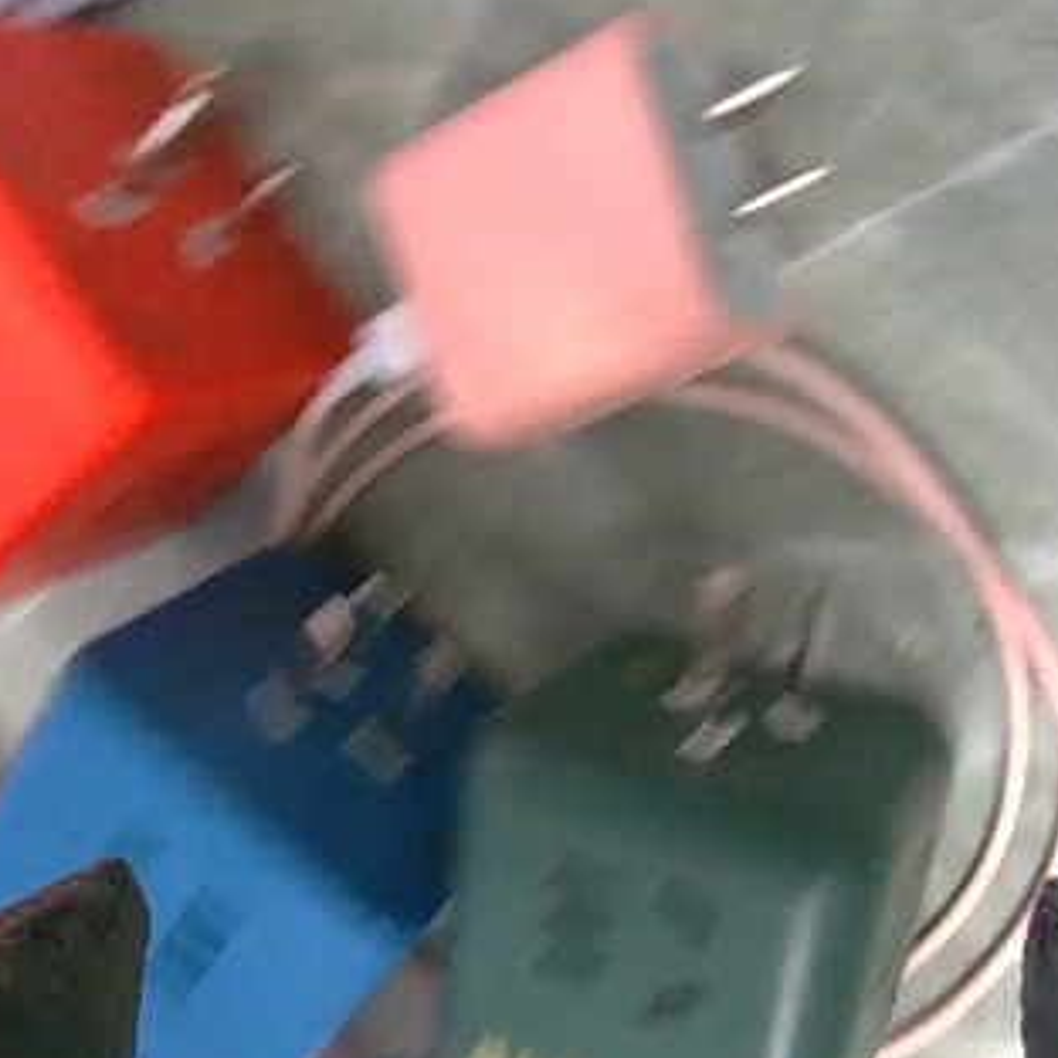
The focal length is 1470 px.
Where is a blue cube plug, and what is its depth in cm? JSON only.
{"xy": [242, 754], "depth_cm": 19.8}
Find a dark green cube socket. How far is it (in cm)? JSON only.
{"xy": [703, 805], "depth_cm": 17.6}
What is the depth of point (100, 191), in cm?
19.5
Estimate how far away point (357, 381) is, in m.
0.221
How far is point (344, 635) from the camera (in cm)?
21.7
